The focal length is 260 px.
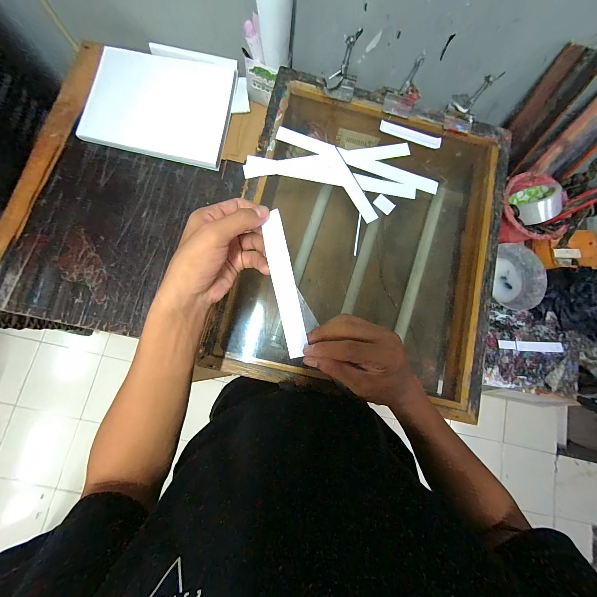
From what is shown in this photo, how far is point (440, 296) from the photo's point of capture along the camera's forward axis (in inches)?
24.08

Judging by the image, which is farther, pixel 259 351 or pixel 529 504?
pixel 529 504

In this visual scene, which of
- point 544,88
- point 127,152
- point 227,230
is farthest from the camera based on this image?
point 127,152

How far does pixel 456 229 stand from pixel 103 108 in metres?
0.901

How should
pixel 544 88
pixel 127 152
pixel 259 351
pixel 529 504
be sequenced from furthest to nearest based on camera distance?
pixel 529 504 > pixel 127 152 > pixel 544 88 > pixel 259 351

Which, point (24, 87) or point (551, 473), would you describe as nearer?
point (24, 87)

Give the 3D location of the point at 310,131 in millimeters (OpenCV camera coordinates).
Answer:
(28, -395, 608)

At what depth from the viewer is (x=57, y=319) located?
0.561 metres

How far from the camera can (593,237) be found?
651 millimetres

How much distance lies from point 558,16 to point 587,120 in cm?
21.0

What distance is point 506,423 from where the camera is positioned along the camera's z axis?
1.393 meters

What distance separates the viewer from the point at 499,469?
4.460 ft

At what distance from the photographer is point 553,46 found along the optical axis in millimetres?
486

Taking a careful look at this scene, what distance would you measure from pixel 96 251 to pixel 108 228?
6.0 cm

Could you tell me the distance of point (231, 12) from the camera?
0.574 m

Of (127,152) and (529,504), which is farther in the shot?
(529,504)

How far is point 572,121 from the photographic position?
0.552 meters

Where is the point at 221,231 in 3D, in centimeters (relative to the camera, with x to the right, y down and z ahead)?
(-7.0, -6.1, 23.6)

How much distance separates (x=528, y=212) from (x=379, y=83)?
454 mm

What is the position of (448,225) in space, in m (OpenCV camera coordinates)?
(0.366, -0.177, 0.630)

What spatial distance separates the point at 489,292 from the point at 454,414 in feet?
0.777

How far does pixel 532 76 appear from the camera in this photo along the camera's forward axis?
52.8 cm

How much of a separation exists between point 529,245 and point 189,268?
83.1 centimetres
